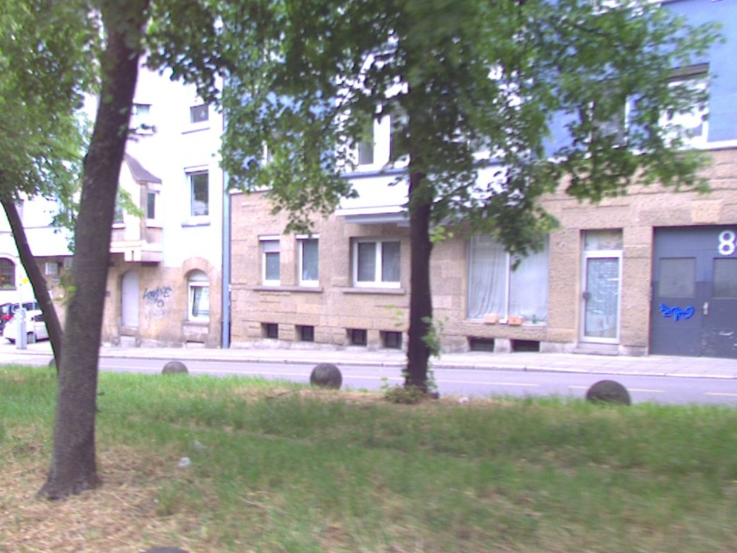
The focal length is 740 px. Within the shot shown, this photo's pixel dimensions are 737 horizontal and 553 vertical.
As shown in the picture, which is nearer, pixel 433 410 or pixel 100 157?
pixel 100 157

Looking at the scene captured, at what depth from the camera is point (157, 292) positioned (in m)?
27.3

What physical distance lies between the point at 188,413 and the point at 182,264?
747 inches

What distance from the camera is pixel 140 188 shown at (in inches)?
1040

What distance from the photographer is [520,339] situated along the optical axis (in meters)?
19.1

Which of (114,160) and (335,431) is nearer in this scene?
(114,160)

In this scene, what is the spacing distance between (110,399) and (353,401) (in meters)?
3.18

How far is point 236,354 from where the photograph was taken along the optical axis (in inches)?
912

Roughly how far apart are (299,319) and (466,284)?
5.76 m

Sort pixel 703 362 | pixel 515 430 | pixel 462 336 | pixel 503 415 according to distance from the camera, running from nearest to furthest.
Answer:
pixel 515 430 < pixel 503 415 < pixel 703 362 < pixel 462 336

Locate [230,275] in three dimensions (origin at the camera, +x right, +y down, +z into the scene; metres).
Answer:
(-4.71, -0.04, 24.92)

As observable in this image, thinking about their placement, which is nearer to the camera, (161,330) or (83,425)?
(83,425)

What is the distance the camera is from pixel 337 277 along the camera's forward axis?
2242cm

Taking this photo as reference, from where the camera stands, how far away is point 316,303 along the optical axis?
75.2ft

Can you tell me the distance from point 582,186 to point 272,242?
56.0 feet

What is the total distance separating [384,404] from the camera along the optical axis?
8067mm

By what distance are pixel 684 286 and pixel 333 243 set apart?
31.6ft

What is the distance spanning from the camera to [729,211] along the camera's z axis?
16.6 m

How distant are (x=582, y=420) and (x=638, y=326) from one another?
1145 centimetres

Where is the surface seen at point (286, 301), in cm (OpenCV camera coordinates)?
(-265, 79, 2356)

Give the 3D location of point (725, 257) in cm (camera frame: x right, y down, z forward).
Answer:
(750, -35, 1682)

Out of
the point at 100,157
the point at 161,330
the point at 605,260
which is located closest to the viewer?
the point at 100,157

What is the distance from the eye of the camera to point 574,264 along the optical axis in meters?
18.4
